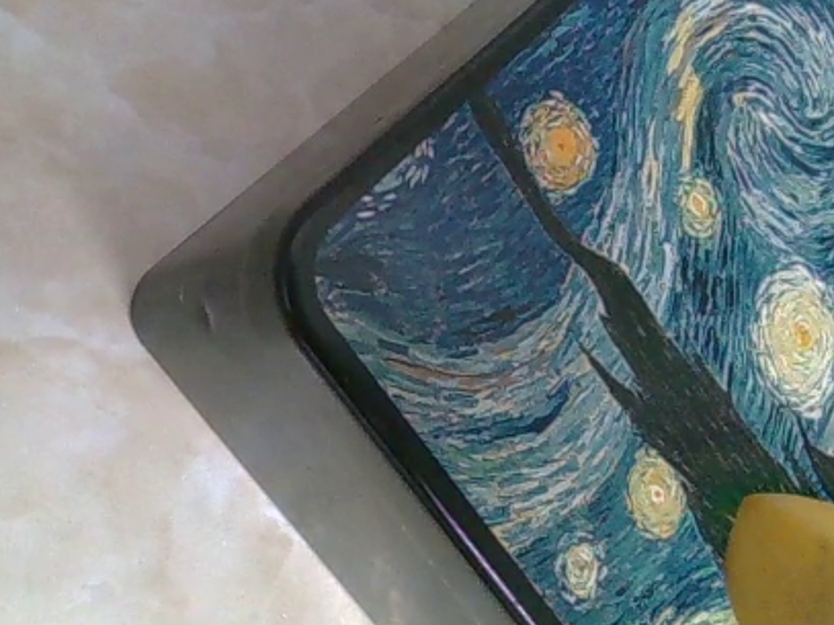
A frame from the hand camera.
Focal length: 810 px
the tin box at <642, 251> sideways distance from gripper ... 5.7cm right
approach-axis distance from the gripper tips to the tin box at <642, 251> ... 6.2cm
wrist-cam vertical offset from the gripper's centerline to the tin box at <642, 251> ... 0.5cm up
